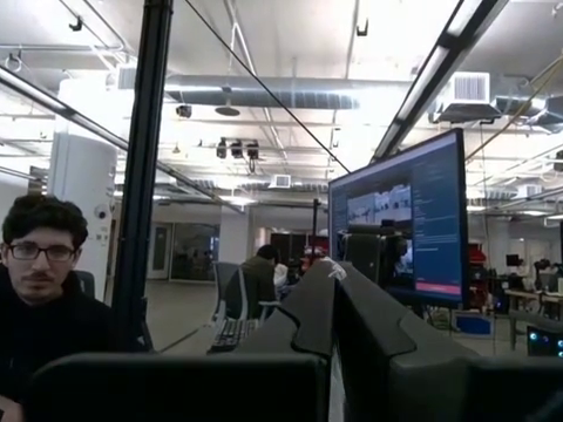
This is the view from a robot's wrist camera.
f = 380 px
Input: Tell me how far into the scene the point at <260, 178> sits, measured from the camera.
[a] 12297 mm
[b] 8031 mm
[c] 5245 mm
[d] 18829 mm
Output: [c] 5245 mm
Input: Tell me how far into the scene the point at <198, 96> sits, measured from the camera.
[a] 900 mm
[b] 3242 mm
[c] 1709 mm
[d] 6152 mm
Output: [b] 3242 mm
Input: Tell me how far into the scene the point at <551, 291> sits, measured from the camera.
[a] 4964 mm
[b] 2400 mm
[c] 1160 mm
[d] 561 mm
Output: [a] 4964 mm
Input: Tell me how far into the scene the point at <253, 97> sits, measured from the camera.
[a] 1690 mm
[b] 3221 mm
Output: [b] 3221 mm
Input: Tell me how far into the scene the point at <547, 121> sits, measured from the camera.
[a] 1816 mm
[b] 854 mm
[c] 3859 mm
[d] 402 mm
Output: [c] 3859 mm
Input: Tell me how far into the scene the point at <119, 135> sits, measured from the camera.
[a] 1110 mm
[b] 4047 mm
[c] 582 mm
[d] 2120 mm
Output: [b] 4047 mm
